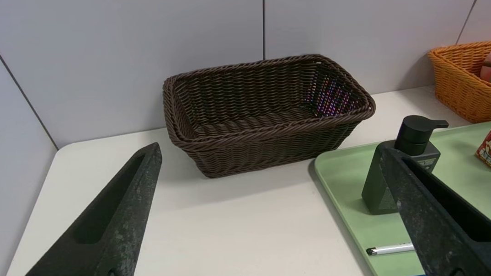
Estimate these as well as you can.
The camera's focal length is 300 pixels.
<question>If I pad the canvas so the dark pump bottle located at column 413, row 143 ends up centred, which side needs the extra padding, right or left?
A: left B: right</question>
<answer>B: right</answer>
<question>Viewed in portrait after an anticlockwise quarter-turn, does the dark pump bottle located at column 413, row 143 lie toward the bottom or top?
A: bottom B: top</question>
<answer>B: top</answer>
